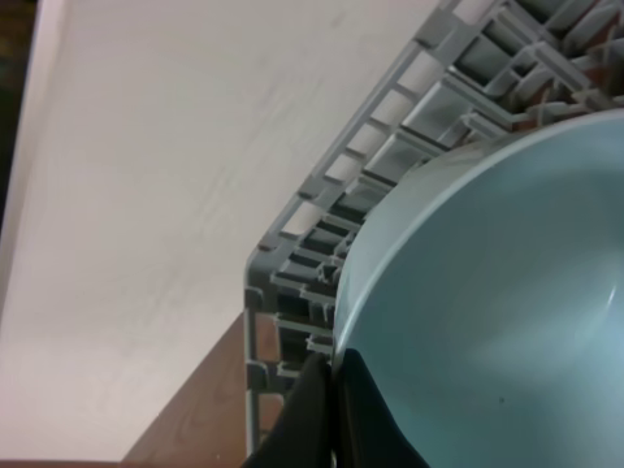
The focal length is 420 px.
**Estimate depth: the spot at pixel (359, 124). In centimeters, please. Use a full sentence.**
The distance from the camera to the spot at pixel (359, 124) is 38.9 centimeters.

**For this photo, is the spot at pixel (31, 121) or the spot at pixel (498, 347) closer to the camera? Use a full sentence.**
Between the spot at pixel (31, 121) and the spot at pixel (498, 347), the one that comes first in depth is the spot at pixel (498, 347).

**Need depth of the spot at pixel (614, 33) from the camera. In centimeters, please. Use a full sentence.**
The distance from the camera to the spot at pixel (614, 33) comes out to 28.2 centimeters.

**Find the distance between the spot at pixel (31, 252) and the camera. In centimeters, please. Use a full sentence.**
The range from the camera to the spot at pixel (31, 252) is 59.1 centimeters.

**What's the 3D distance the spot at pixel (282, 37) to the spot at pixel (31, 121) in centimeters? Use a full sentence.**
The real-world distance between the spot at pixel (282, 37) and the spot at pixel (31, 121) is approximately 28.9 centimeters.

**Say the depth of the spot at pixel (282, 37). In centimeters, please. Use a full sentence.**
The depth of the spot at pixel (282, 37) is 41.8 centimeters.

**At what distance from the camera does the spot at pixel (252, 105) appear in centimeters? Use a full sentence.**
The spot at pixel (252, 105) lies at roughly 46.7 centimeters from the camera.

